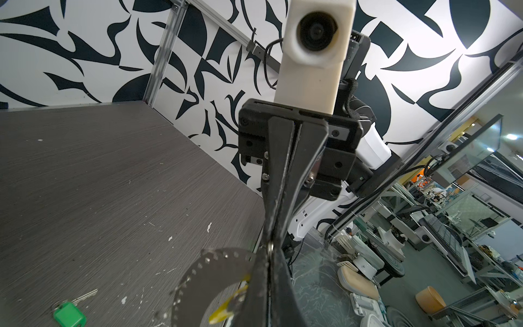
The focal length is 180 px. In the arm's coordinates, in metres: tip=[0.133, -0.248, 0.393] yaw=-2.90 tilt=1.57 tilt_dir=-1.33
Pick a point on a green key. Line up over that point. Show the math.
Green key: at (68, 315)
Going straight down, the gripper lands at: (266, 262)
Gap right in the picture ≈ -0.131 m
Gap up in the picture ≈ 0.093 m (measured parallel to the ground, though from here the point appears below the landing spot)
Picture right, in the arm's axes = (cos(yaw), sin(yaw)) = (cos(-2.90), sin(-2.90)) = (-0.971, -0.239)
Picture up, in the arm's axes = (-sin(yaw), cos(yaw)) = (0.239, -0.971)
Move = gap right * picture right + gap up * picture up = -0.131 * (-0.971, -0.239) + 0.093 * (0.239, -0.971) = (0.149, -0.059) m
Target = tip + move = (0.133, -0.248) + (0.149, -0.059) = (0.282, -0.307) m
Length of the move = sqrt(0.149^2 + (-0.059)^2) = 0.160 m
Already lined up (within 0.02 m)? 0.160 >= 0.02, so no
